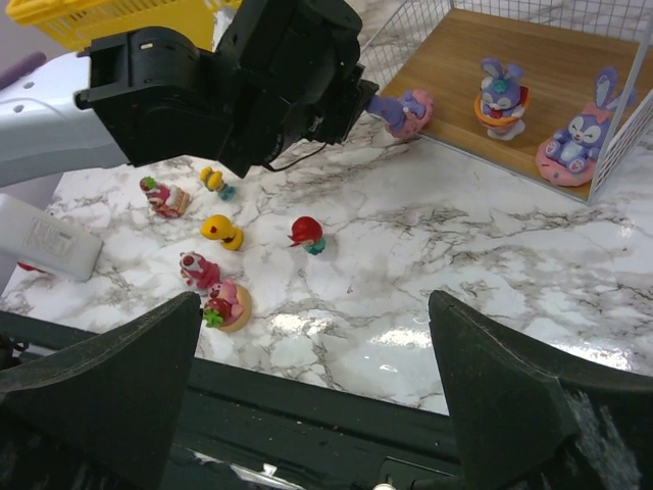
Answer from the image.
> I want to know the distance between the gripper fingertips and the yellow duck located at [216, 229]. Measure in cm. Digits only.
38.6
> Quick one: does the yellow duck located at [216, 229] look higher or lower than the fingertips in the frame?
higher
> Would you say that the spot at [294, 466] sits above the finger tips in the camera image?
no
